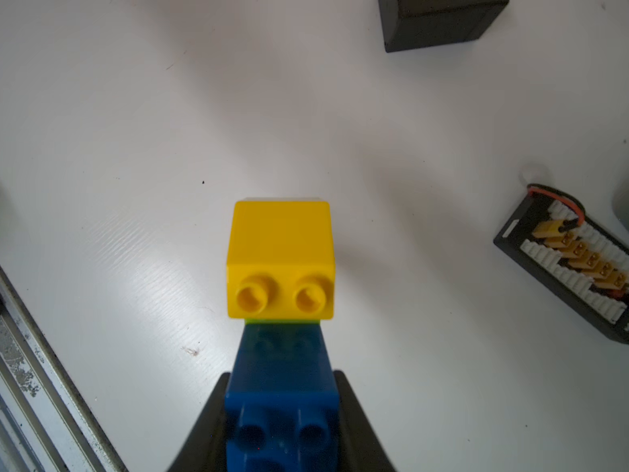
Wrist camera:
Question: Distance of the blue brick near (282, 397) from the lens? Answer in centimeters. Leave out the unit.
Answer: 7.2

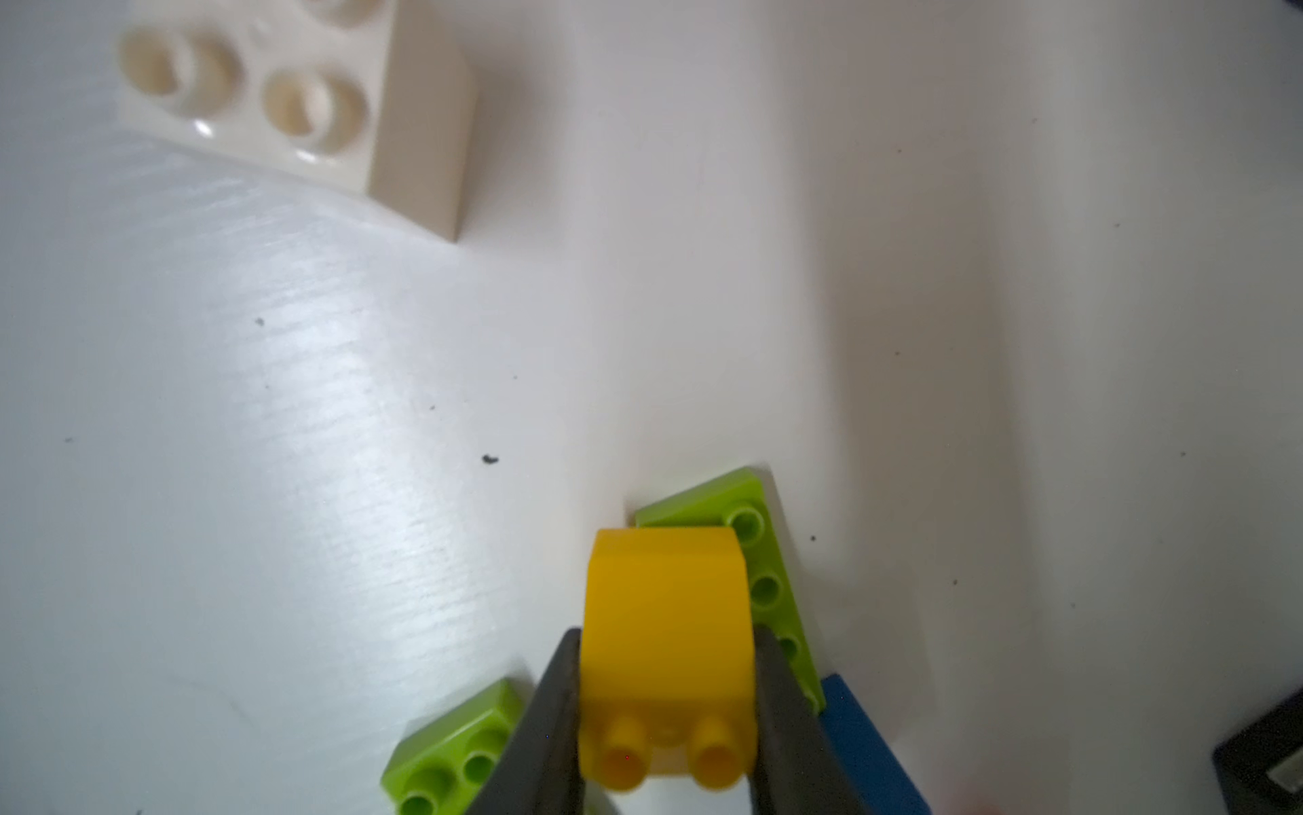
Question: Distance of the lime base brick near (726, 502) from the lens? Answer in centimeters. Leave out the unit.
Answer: 10.9

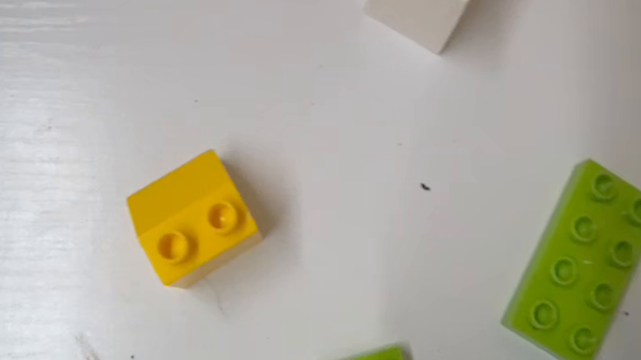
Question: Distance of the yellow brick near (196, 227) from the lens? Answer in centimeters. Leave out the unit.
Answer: 18.0

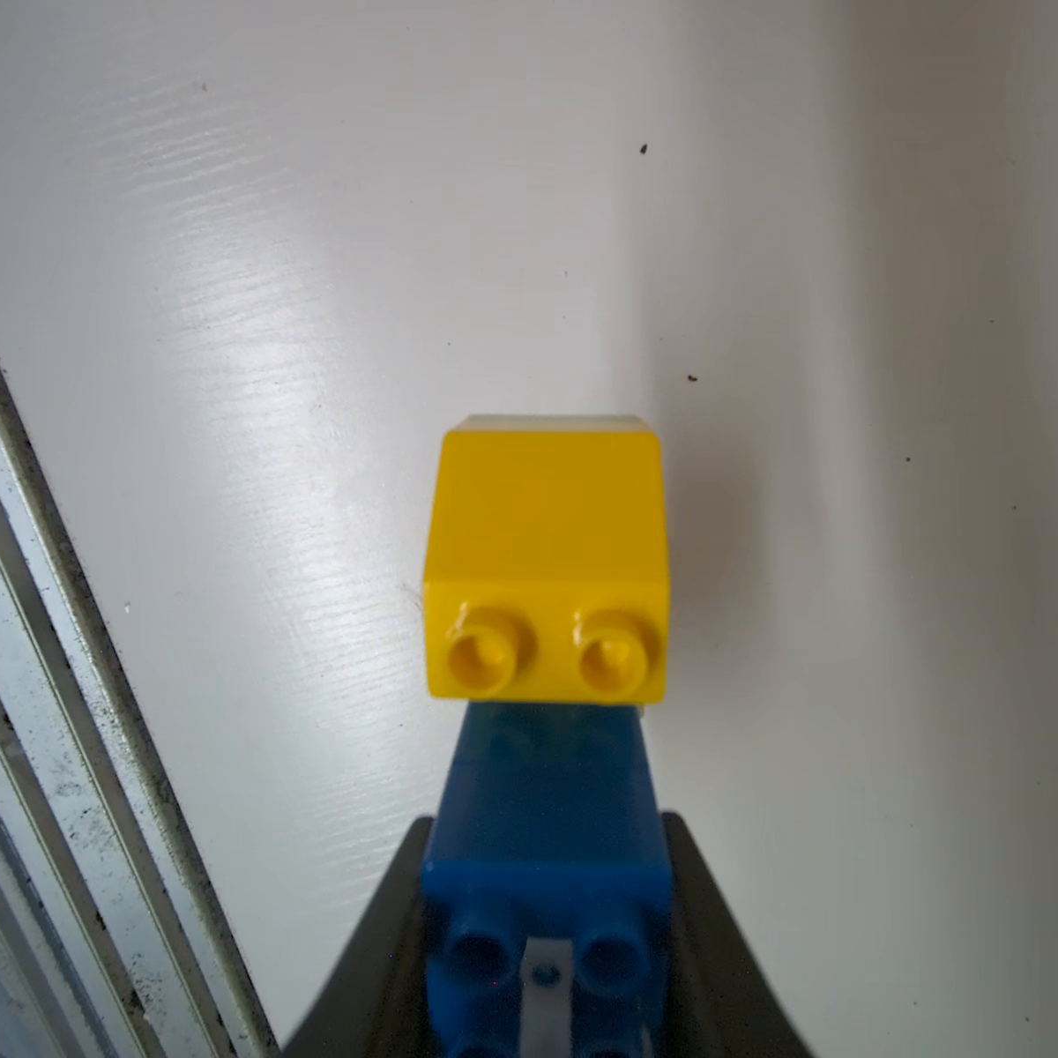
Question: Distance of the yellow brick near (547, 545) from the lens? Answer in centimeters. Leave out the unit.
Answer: 8.5

